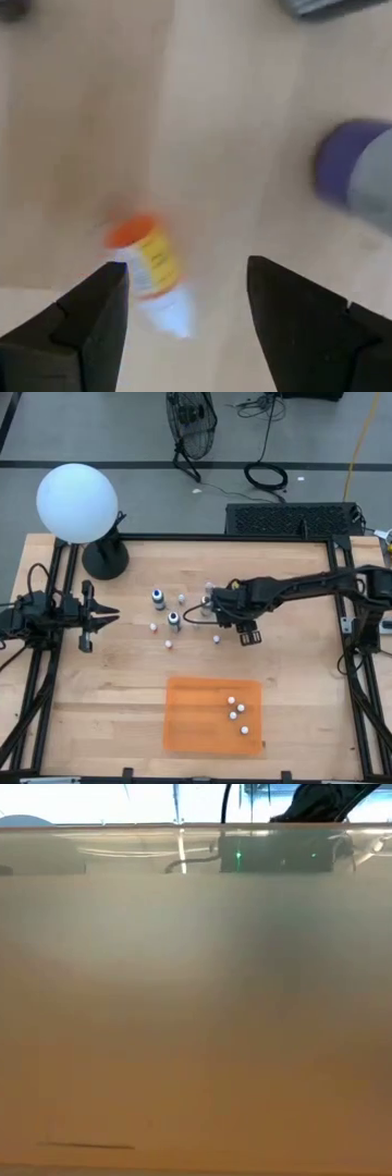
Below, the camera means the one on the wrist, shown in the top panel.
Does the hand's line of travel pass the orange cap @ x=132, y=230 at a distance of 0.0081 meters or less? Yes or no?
no
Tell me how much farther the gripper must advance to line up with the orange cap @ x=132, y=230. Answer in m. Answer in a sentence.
The approach-axis offset between the TCP and the orange cap @ x=132, y=230 is 0.014 meters.
